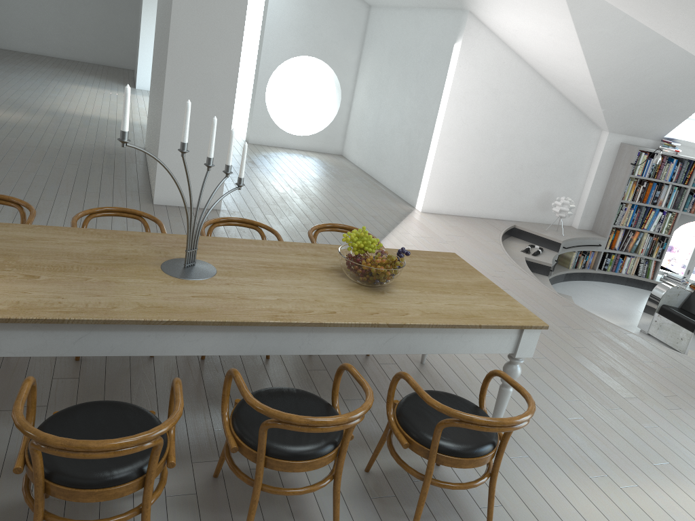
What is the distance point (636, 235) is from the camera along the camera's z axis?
8968 millimetres

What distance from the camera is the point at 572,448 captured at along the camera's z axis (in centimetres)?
353

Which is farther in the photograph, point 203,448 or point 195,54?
point 195,54

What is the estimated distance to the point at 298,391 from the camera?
2.66 meters

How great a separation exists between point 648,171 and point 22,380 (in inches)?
328

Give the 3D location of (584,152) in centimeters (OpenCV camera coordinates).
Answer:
(344, -130, 874)

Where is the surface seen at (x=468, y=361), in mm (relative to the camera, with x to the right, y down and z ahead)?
(868, 856, 4308)

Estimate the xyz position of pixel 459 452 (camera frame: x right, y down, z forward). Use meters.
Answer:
(0.47, 0.87, 2.50)

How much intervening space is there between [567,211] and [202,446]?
264 inches

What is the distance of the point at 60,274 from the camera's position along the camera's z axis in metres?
2.60

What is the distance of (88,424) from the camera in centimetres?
220

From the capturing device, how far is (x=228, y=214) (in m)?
6.45

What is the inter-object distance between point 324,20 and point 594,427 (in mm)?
8246

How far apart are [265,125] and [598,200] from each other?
5.56 metres

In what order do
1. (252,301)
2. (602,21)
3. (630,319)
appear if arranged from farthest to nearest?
(630,319) → (602,21) → (252,301)

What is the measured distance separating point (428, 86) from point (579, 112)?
7.21 ft

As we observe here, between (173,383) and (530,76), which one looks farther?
(530,76)

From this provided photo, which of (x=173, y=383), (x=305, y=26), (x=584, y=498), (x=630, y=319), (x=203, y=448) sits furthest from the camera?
(x=305, y=26)

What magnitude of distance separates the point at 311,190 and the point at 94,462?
6.32m

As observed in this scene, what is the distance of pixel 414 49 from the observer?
868cm

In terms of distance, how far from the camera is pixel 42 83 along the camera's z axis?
40.1 feet

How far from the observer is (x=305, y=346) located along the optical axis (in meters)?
2.72

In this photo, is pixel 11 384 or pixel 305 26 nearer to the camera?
pixel 11 384
